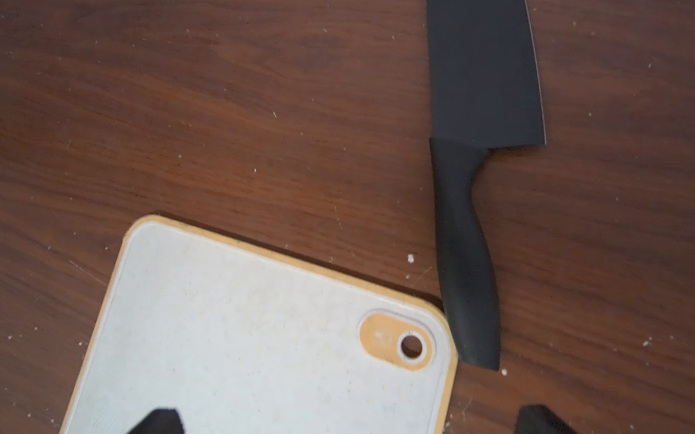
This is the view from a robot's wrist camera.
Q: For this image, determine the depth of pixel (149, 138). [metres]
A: Estimated at 0.286 metres.
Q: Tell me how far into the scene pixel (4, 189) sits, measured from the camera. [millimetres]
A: Approximately 315 millimetres.
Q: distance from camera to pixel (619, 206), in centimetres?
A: That's 20.0 centimetres.
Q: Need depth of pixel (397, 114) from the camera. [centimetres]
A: Estimated at 24.1 centimetres.
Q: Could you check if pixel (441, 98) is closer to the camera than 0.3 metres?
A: yes
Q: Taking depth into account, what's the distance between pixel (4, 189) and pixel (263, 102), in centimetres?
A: It's about 27.3 centimetres.
